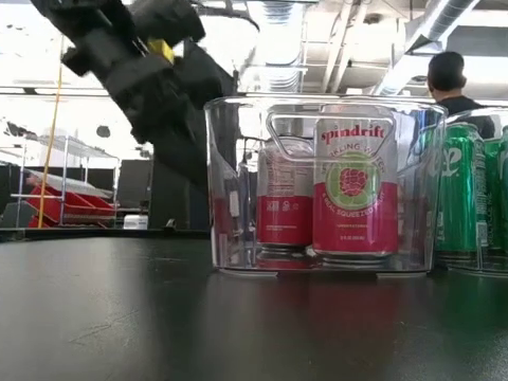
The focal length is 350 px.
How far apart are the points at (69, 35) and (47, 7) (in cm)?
3.0
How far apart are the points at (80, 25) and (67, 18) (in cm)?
1.6
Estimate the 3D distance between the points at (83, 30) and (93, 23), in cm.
1.3
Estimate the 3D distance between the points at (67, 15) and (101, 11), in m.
0.035
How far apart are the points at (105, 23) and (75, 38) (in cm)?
3.6
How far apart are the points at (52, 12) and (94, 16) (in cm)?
4.1
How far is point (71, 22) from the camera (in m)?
0.367
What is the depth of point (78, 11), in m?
0.365
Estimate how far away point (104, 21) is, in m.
0.390
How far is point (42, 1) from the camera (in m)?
0.364
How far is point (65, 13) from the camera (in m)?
0.361
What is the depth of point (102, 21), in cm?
38.6
